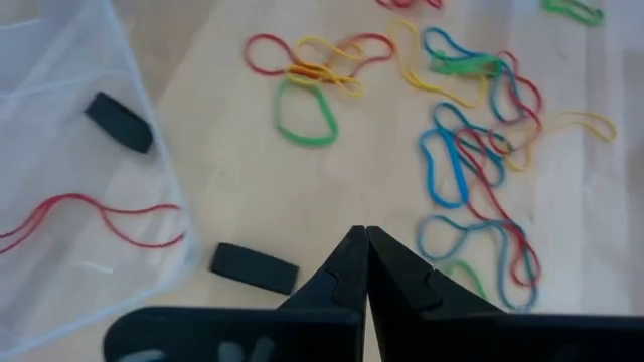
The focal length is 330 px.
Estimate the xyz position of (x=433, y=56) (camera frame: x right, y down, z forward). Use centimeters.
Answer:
(10.6, -12.5, 31.8)

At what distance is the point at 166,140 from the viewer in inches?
9.68

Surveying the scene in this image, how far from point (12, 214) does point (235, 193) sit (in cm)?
14.3

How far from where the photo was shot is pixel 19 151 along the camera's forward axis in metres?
0.225

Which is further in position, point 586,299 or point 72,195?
point 586,299

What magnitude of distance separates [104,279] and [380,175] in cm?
21.0

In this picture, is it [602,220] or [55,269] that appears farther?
[602,220]

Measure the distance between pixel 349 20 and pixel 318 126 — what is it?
12.1cm

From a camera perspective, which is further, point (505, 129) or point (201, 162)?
point (505, 129)

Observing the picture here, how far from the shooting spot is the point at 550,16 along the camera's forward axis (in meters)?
0.368

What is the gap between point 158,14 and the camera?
27.8 centimetres

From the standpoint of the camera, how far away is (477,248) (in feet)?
0.862

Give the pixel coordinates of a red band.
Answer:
[99, 207]

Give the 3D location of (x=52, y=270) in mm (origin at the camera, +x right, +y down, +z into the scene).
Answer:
(-174, 55, 206)

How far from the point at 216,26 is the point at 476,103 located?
0.249m

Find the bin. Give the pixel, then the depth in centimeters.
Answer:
[70, 151], 23.1 centimeters

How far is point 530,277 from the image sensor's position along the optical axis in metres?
0.264

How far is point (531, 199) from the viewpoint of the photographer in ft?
0.941

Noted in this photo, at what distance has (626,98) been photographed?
0.349 metres
